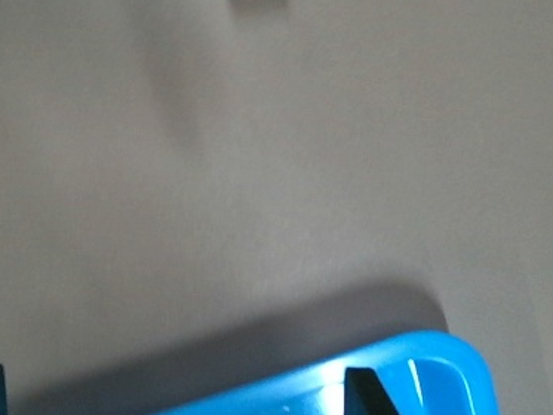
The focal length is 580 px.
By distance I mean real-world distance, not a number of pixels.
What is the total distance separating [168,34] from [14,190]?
0.094m

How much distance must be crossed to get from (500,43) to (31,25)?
0.670 feet

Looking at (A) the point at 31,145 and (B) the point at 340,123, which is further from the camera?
(B) the point at 340,123

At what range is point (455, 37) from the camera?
261 mm

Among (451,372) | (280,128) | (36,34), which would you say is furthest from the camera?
(451,372)

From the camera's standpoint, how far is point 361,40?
25.2cm

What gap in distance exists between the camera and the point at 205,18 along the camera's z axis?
23.6cm

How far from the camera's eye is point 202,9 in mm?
234

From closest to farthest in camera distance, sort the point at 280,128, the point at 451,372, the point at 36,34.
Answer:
the point at 36,34 < the point at 280,128 < the point at 451,372

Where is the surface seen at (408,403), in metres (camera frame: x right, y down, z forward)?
(0.066, 0.100, 0.307)

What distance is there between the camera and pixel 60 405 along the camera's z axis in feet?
0.884

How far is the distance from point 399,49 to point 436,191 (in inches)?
2.72

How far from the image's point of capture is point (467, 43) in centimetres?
26.3

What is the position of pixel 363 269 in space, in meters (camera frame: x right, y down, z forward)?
(0.041, 0.029, 0.283)

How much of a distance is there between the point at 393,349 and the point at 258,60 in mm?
138

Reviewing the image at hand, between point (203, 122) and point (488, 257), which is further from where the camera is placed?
point (488, 257)

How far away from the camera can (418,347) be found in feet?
0.860

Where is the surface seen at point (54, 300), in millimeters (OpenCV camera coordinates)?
(-102, 42, 255)

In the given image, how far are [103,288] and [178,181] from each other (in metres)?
0.061

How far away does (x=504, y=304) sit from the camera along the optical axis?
305 mm

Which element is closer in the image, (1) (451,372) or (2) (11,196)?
(2) (11,196)

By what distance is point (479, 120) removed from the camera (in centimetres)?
27.4

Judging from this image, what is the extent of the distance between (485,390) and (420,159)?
0.358 ft
